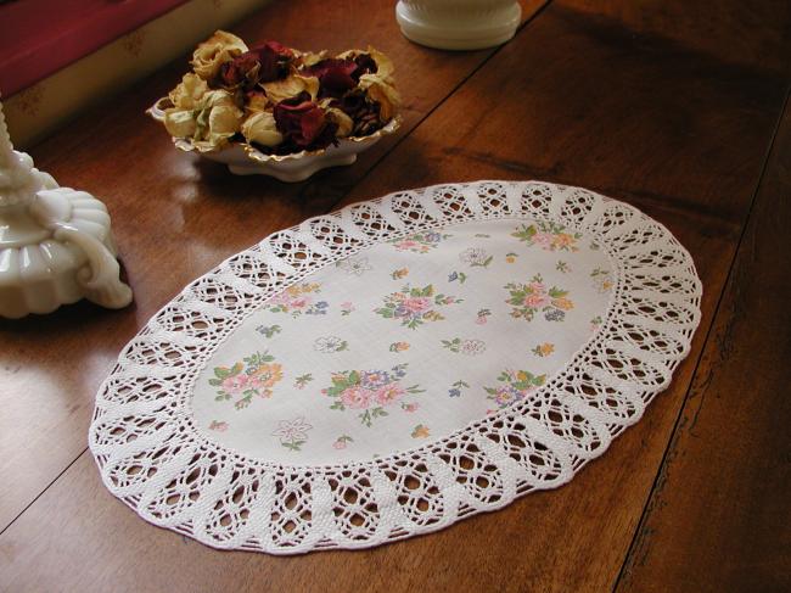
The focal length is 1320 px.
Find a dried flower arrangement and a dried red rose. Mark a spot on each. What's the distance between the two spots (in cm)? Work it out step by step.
Dried flower arrangement: pixel (280, 96), depth ≈ 102.6 cm
Dried red rose: pixel (257, 66), depth ≈ 103.0 cm
Gap in the image plane ≈ 3.0 cm
Depth gap = 103.0 - 102.6 = 0.4 cm
Total distance = √(gap in the image plane² + depth gap²) = √(3.0² + 0.4²) = 3.0 cm
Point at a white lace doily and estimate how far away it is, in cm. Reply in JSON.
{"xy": [397, 367], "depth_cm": 87.6}
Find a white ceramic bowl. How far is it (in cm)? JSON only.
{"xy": [282, 163], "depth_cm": 101.4}
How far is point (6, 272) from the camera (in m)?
0.90
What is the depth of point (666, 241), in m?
0.97
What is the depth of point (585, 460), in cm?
81.7
